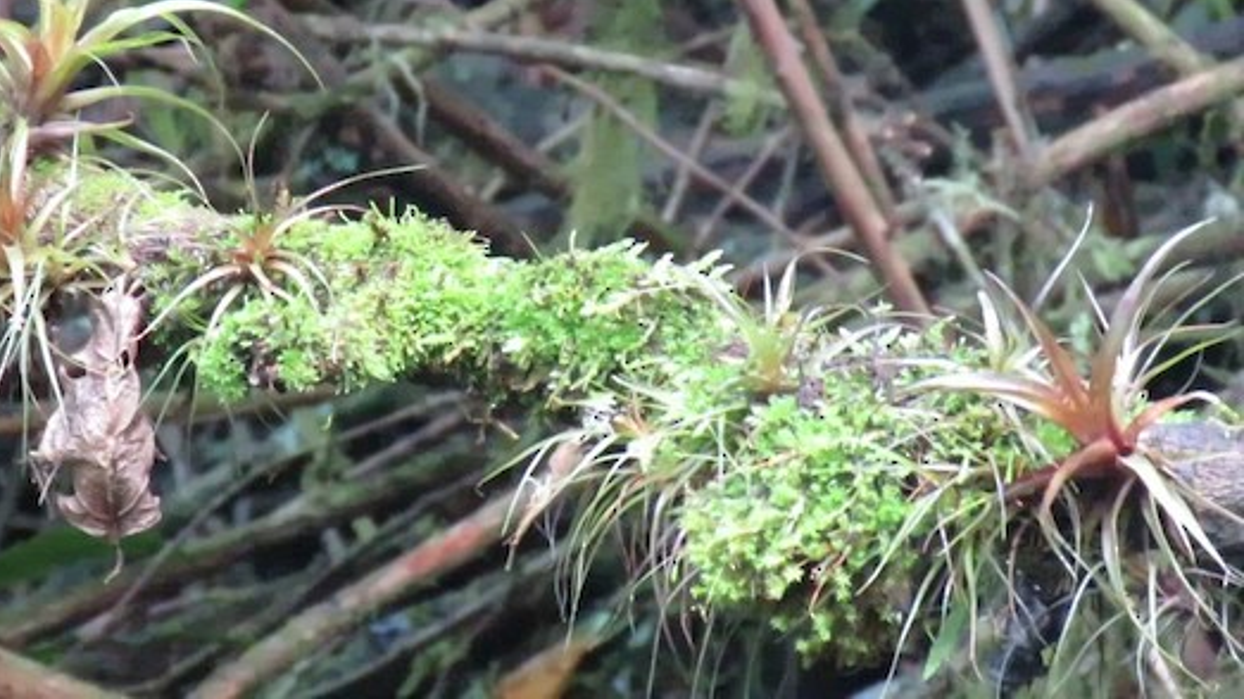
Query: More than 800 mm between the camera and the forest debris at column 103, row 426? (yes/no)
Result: yes
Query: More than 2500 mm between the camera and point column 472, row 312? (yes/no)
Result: no
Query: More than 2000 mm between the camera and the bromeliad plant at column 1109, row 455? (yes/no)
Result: no
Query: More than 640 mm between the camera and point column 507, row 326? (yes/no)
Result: yes
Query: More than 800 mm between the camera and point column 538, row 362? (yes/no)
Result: yes
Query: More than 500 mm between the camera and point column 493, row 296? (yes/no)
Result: yes
